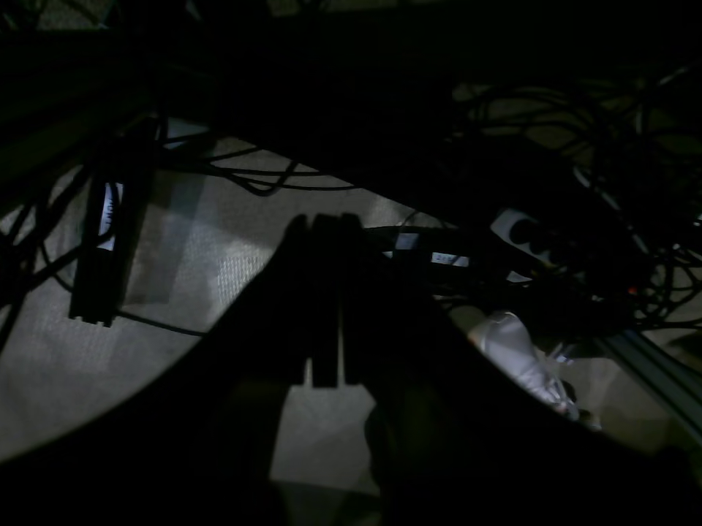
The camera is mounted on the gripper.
What depth would a depth sensor at the camera report for the spot at 225,210? No need to be exact. Write numbers in words. five hundred sixty-two millimetres
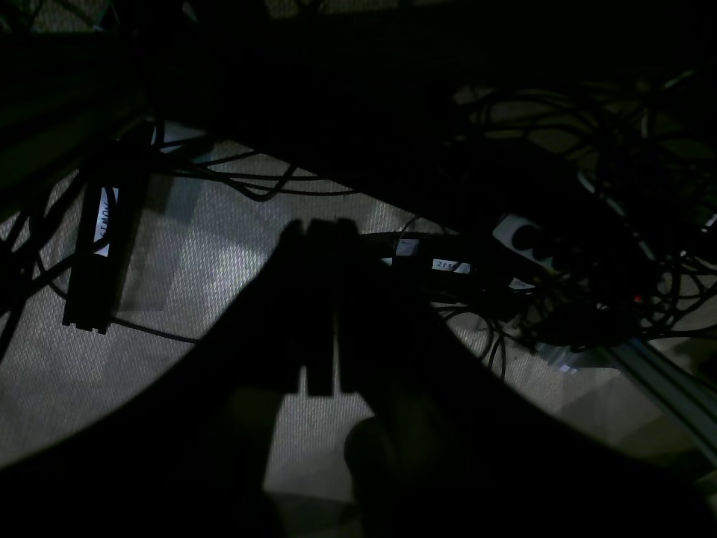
What depth would a depth sensor at the camera report for the spot at 184,276? No need to be exact. Write numbers in words. five hundred eighty-one millimetres
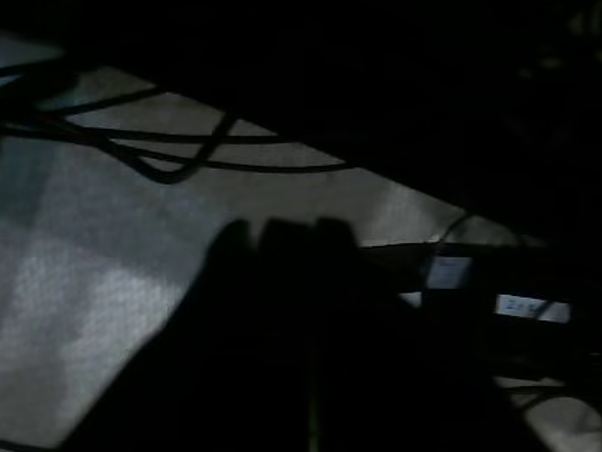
What depth would a depth sensor at the camera report for the spot at 57,365? No need to be exact. Write numbers in words. six hundred four millimetres
